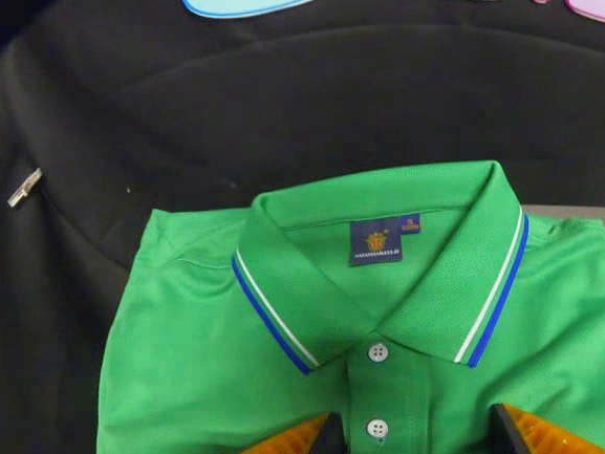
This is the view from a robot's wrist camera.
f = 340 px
Input: Need depth of the surface at (x=432, y=352) from the camera. Report lengths in centimetres. Reply in plain English.
Output: 12.8 centimeters from the camera.
Input: Identify whichever of the surface at (x=367, y=230) and the surface at (x=302, y=66) lies farther from the camera. Reply in plain English.
Output: The surface at (x=302, y=66), I'd say.
Input: The surface at (x=520, y=229) vs the surface at (x=278, y=174), which is nearer the lens? Reply in plain English.
Output: The surface at (x=520, y=229) is closer to the camera.
Input: Estimate the camera's range to the surface at (x=360, y=209). Report lengths in centimetres. Reply in plain English.
Output: Somewhere near 19.4 centimeters.
Input: Say how far the surface at (x=278, y=174) is from the surface at (x=367, y=230). Report lengths in centimetres. Reply in plain English.
Output: It's about 59.1 centimeters.
Input: How far does the surface at (x=240, y=393) lie from the point of view of this shot (centimetres)? Reply in plain English.
Output: Around 15.1 centimeters.
Input: How far are the surface at (x=302, y=66) and the surface at (x=520, y=229) from each other (centimetres)? Reply in plain English.
Output: 52.5 centimeters or so.
